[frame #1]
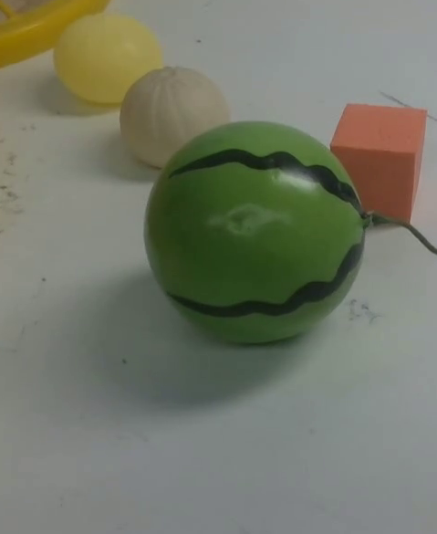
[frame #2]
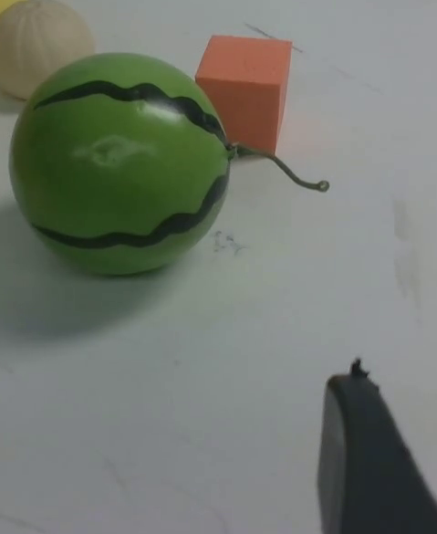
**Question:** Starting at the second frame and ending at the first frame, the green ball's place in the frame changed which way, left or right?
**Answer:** Right.

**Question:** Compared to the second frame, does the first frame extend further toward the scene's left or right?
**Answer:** Left.

